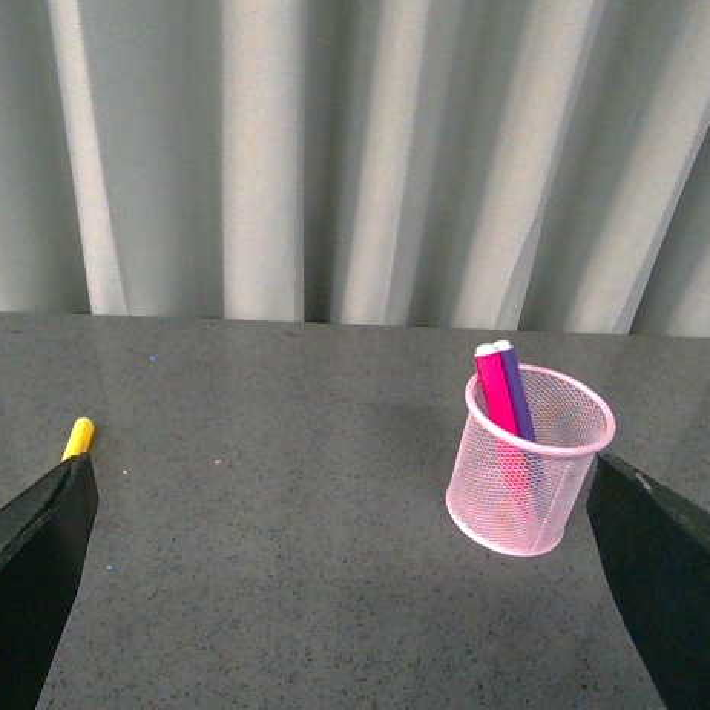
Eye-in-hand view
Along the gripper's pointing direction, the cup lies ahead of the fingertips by 201 millimeters.
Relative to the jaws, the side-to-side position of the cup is 138 millimeters to the right.
